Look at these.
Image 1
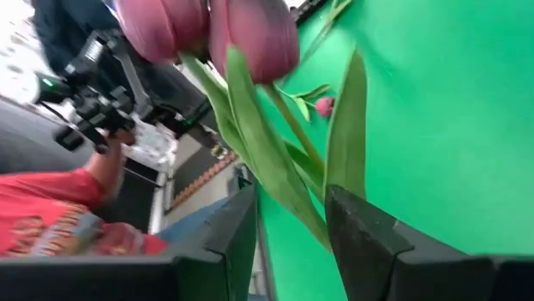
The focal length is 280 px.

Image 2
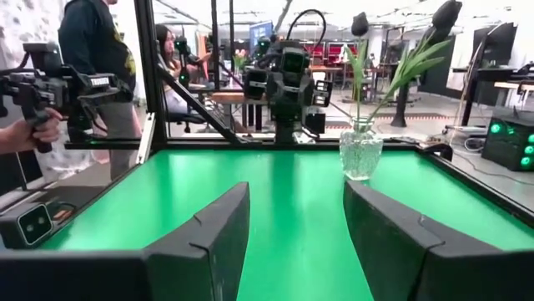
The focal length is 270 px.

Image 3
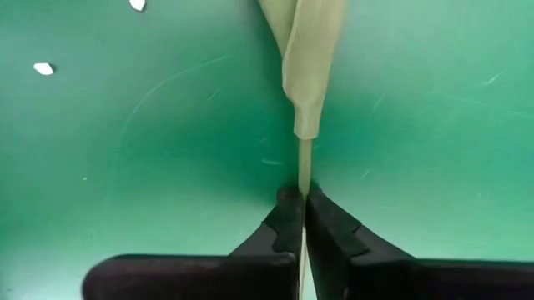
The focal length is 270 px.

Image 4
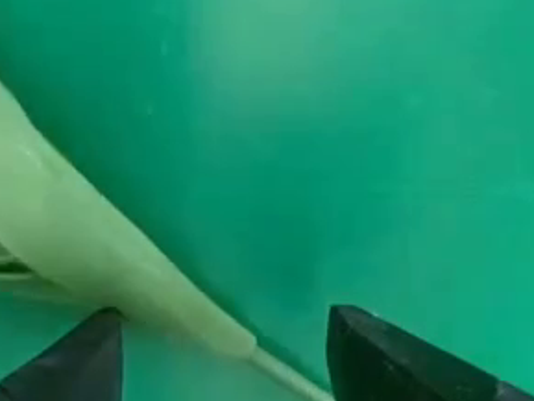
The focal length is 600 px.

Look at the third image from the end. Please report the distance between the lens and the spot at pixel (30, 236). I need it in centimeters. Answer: 38 centimeters or so.
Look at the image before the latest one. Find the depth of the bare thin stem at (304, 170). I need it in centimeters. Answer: I'd estimate 10 centimeters.
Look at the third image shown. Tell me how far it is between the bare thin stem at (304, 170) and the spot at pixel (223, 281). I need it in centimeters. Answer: Looks like 7 centimeters.
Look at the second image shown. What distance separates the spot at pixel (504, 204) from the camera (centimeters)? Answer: 48 centimeters.
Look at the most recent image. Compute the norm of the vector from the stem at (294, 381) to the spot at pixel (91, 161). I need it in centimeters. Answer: Estimated: 6 centimeters.
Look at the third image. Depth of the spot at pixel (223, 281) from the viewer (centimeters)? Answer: The depth is 3 centimeters.
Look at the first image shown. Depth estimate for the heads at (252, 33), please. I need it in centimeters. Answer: 10 centimeters or so.
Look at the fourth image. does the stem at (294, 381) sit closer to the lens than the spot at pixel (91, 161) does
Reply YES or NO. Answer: NO.
